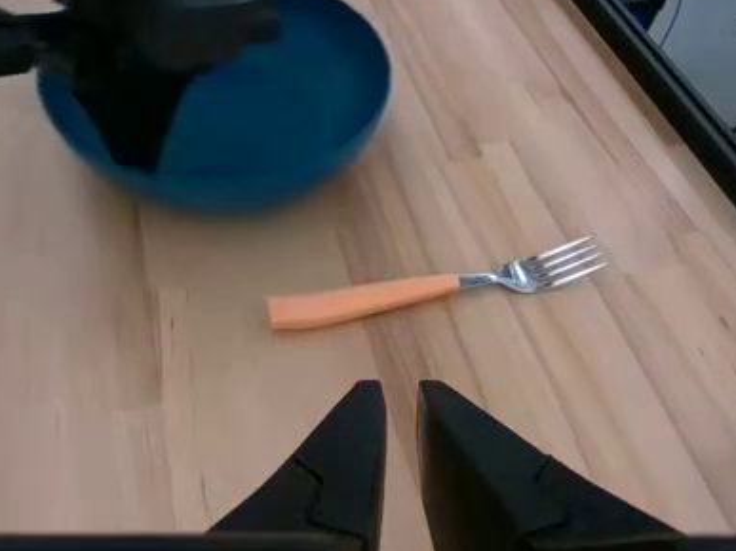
To touch the blue plate located at (274, 122), the robot must shift its gripper 64 millimetres to the left, 23 millimetres up and 341 millimetres forward.
Along the gripper's pointing direction, the fork located at (546, 272) lies ahead of the fingertips by 259 millimetres.
Horizontally, the fork located at (546, 272) is offset from the gripper to the right.
